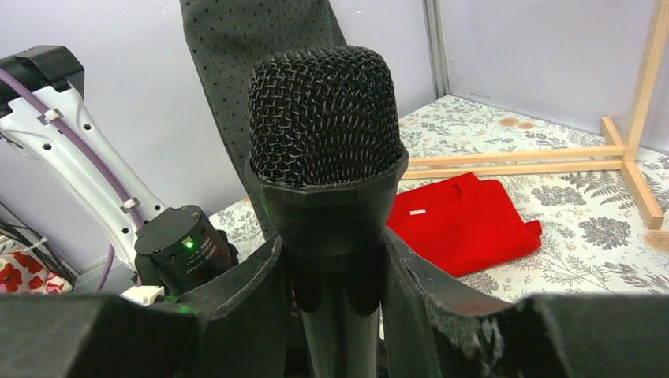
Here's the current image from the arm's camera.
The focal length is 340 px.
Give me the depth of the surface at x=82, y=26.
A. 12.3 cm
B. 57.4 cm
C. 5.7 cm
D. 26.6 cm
B.
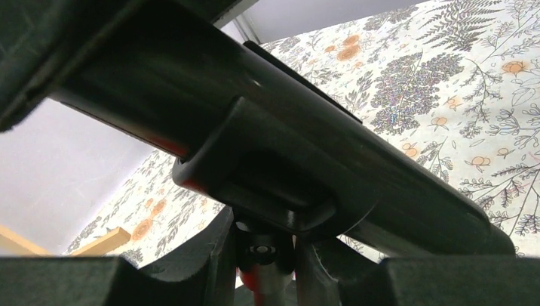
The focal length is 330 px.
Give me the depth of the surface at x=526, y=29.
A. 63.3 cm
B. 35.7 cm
B.
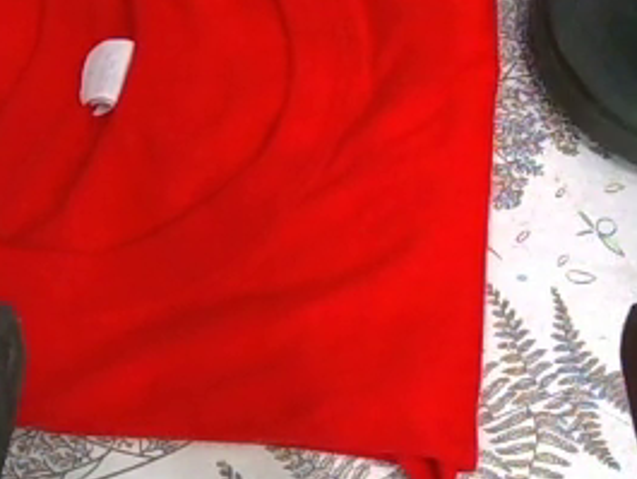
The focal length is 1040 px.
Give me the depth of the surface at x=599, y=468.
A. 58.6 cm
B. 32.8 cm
B.
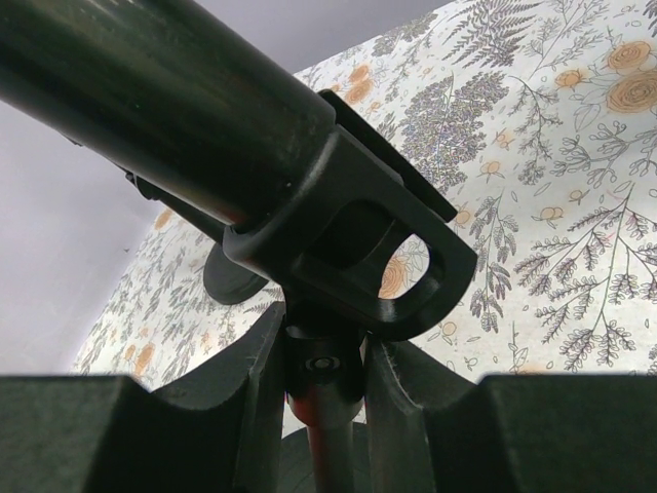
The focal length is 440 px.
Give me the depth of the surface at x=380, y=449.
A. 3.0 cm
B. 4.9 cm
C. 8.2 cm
C.
